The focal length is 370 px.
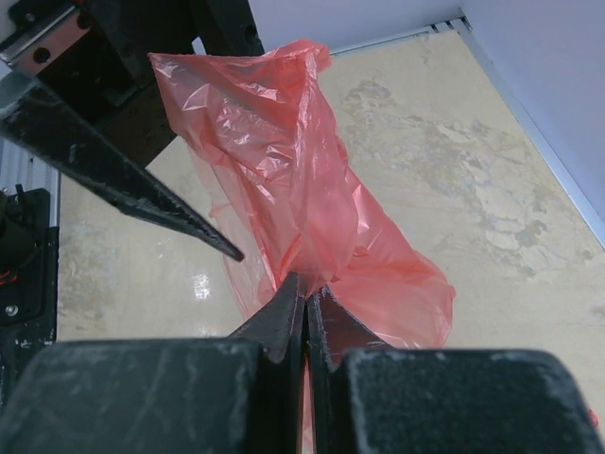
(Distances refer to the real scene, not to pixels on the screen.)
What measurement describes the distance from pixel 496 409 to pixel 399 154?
21.65 inches

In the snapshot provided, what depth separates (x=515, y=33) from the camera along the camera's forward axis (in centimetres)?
57.4

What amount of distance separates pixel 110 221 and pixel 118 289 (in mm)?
108

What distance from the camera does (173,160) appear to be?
0.574 m

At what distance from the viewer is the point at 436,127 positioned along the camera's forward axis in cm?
56.8

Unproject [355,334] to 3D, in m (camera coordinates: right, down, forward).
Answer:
(0.010, 0.023, 0.084)

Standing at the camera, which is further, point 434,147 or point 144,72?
point 434,147

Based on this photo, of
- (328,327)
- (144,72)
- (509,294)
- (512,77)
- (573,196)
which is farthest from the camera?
(512,77)

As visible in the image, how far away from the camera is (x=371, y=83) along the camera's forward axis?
0.616 meters

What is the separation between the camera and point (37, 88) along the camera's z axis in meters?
0.122

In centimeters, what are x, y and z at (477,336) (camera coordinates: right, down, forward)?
(19.8, 12.2, 43.5)

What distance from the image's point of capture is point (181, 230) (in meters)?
0.189

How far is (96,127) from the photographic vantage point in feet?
0.557

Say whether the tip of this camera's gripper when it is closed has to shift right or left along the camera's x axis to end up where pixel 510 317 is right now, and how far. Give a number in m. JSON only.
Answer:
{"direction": "right", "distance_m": 0.242}

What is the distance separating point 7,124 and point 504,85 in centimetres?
66.3

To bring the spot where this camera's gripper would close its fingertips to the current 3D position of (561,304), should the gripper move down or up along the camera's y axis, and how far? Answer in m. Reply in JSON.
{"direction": "down", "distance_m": 0.068}

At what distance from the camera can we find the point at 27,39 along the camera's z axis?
0.423 ft

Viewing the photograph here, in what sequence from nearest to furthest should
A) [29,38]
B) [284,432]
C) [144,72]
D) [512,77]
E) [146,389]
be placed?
[146,389] < [284,432] < [29,38] < [144,72] < [512,77]

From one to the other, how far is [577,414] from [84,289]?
0.568m

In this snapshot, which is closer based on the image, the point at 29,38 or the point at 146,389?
the point at 146,389

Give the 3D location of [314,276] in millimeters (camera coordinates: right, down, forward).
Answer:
(2, 16, 133)

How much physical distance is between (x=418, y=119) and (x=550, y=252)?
0.266 meters

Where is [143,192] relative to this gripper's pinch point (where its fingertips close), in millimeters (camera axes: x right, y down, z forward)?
(-72, -36, 14)

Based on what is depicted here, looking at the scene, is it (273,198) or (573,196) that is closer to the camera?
(273,198)

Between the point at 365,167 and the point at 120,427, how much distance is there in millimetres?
536

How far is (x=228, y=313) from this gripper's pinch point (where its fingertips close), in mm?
343

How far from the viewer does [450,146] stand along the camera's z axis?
552mm
